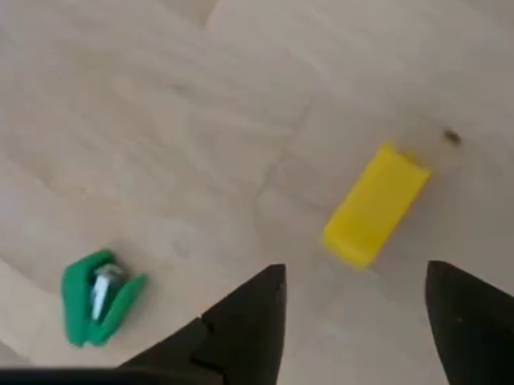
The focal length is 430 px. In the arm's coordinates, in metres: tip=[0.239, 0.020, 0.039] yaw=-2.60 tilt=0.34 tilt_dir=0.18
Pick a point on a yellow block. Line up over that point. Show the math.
Yellow block: pixel (375, 206)
Going straight down, the gripper lands at: (372, 249)
Error right in the image ≈ -0.001 m
Error up in the image ≈ 0.012 m
Image right, in the arm's axes = (cos(yaw), sin(yaw)) = (cos(-2.60), sin(-2.60)) = (-0.857, -0.516)
Image up, in the arm's axes = (-sin(yaw), cos(yaw)) = (0.516, -0.857)
Move = error right · image right + error up · image up = -0.001 · (-0.857, -0.516) + 0.012 · (0.516, -0.857) = (0.007, -0.010) m
New position = tip + move = (0.239, 0.020) + (0.007, -0.010) = (0.246, 0.010) m
Length of the move = √(0.007² + (-0.010)²) = 0.012 m
Lined up before moving (within 0.02 m)? 0.012 < 0.02, so yes
